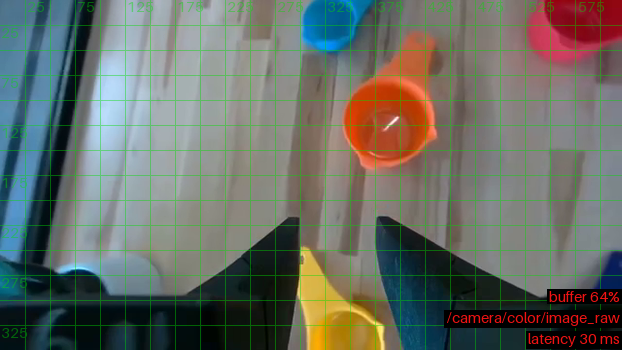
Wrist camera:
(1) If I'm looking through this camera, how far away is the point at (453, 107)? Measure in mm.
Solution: Around 342 millimeters
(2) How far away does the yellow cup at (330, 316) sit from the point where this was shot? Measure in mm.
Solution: Around 308 millimeters
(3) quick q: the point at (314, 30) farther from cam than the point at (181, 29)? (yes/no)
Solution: No
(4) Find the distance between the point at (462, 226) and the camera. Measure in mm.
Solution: Around 325 millimeters
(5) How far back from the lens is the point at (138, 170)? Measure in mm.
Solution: Around 406 millimeters
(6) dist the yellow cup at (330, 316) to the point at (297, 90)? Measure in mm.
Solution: Around 253 millimeters
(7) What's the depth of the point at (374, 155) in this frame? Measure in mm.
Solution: Around 349 millimeters
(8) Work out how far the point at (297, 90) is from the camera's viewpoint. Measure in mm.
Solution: Around 379 millimeters
